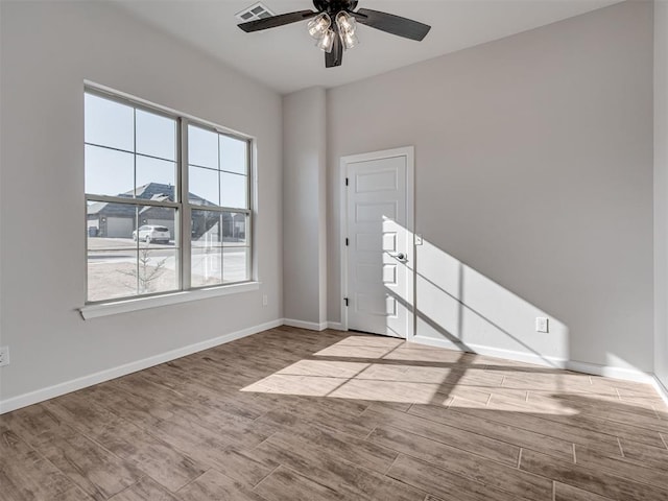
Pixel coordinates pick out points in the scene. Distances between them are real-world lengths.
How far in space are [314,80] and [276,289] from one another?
263 centimetres

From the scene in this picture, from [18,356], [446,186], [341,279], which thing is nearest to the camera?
[18,356]

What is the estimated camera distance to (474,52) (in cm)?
338

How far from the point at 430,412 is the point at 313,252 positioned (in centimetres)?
250

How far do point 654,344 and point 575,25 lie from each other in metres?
2.67

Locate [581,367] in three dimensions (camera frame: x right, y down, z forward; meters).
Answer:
(2.10, 0.99, 2.91)

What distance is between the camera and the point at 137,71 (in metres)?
2.96

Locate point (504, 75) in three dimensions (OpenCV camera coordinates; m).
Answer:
(1.60, -1.64, 3.23)

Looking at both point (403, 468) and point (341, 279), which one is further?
point (341, 279)

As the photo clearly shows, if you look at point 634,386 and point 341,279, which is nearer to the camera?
point 634,386

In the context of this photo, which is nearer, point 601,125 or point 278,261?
point 601,125

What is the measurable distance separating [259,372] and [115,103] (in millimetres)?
2580

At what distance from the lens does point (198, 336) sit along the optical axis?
3514 millimetres

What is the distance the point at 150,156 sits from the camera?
3.14 meters

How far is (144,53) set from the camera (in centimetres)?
301

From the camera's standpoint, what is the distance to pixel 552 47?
301cm

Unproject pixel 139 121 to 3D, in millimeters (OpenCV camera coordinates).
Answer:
(-1729, -1145, 3055)

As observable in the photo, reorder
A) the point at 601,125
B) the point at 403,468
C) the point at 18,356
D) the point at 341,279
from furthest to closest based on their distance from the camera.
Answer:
the point at 341,279 → the point at 601,125 → the point at 18,356 → the point at 403,468

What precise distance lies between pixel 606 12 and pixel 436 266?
2523 mm

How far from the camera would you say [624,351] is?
9.05ft

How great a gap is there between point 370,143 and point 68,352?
348cm

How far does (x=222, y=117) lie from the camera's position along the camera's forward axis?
12.2 ft

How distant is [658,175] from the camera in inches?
99.0
